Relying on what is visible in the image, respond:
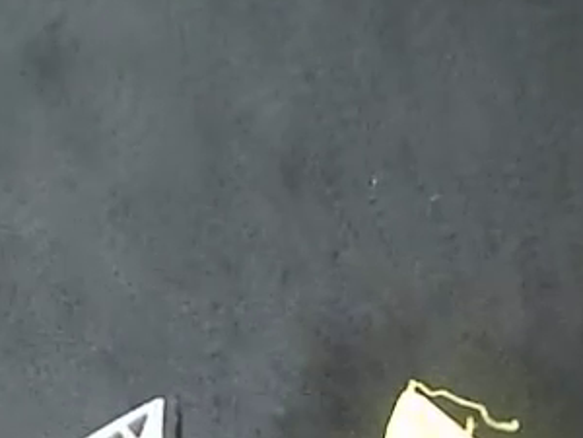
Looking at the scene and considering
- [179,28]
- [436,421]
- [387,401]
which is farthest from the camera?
[179,28]

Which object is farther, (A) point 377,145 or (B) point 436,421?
(A) point 377,145

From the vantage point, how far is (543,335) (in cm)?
14.5

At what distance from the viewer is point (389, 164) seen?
0.509ft

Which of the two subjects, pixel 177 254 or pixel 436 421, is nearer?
pixel 436 421

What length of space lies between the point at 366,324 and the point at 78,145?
0.209 ft

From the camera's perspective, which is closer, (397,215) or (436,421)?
(436,421)

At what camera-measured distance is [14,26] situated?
174 mm

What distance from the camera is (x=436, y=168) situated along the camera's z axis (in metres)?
0.153

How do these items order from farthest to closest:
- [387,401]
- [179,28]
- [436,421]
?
[179,28] > [387,401] > [436,421]

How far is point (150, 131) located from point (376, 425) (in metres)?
0.067

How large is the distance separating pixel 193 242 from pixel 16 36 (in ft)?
0.184

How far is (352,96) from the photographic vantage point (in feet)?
0.521

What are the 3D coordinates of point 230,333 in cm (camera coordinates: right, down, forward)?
(-1.1, 2.0, 15.3)

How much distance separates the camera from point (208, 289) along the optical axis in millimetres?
156

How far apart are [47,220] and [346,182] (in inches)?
2.22

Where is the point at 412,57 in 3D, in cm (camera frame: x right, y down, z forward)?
(2.1, -2.8, 15.8)

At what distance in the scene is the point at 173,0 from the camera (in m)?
0.169

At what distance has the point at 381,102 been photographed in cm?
15.8

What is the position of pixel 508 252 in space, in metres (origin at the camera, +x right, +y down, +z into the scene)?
(0.035, 0.006, 0.148)

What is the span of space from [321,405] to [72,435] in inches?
1.79

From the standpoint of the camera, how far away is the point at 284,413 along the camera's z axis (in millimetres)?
149
